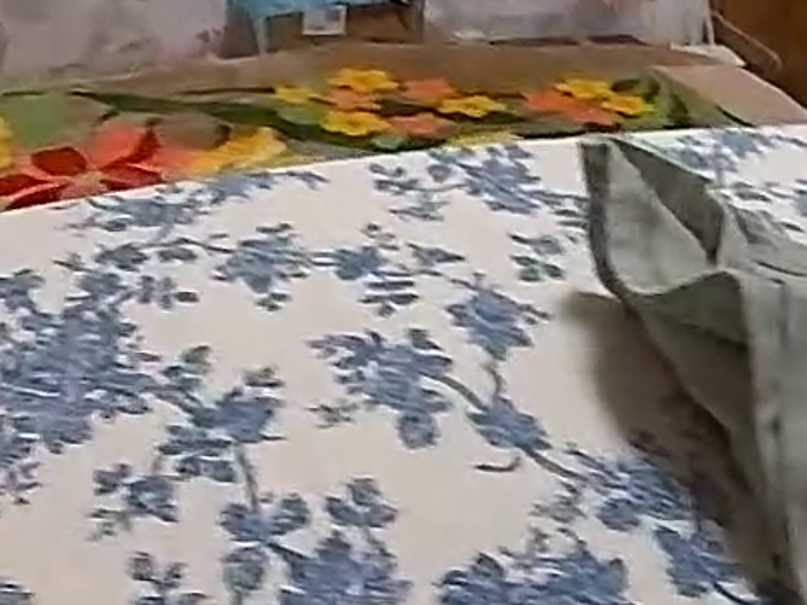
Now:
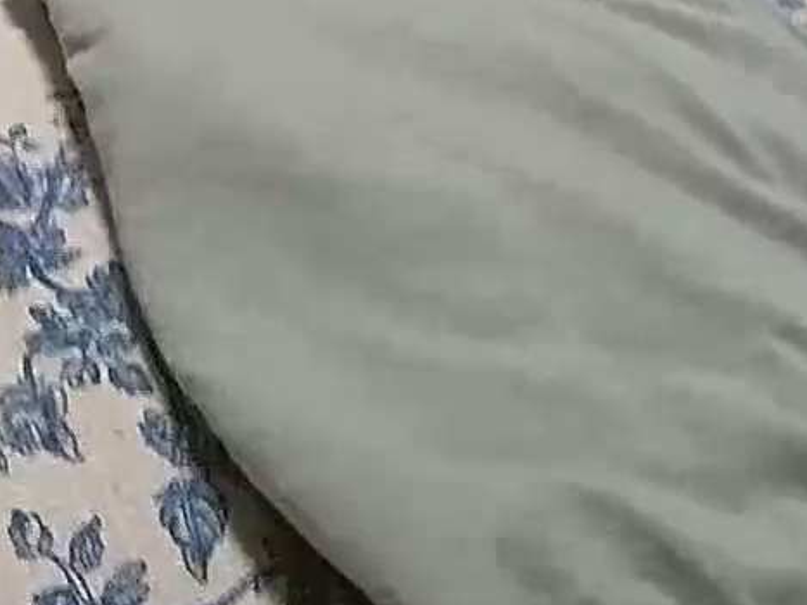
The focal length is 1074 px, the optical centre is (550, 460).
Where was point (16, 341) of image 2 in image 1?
out of view
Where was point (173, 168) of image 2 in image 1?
out of view
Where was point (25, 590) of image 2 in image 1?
out of view
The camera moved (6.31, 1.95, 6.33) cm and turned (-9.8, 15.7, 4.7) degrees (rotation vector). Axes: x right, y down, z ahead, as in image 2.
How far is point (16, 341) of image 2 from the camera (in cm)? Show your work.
Match in image 1: out of view, so can't triangulate
Depth by eye ~ 16.5 cm
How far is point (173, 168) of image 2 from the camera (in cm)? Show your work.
Match in image 1: out of view, so can't triangulate
Depth by eye ~ 18.3 cm
